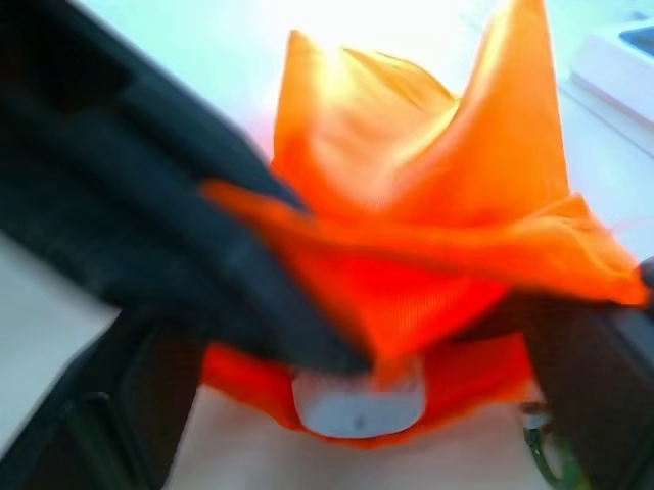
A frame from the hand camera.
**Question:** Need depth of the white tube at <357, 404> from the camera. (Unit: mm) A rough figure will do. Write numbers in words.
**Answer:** ninety millimetres

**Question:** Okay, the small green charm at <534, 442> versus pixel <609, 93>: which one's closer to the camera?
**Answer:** the small green charm at <534, 442>

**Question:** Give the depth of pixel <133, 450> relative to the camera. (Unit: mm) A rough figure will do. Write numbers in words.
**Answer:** sixty millimetres

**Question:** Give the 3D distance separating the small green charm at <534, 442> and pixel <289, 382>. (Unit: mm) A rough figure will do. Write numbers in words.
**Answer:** seventy-one millimetres

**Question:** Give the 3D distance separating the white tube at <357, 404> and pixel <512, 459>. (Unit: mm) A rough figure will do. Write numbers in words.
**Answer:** fifty-one millimetres

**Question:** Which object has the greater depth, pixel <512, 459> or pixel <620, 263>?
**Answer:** pixel <512, 459>

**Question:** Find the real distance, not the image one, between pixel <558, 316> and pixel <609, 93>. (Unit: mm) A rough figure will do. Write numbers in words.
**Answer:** two hundred forty-six millimetres

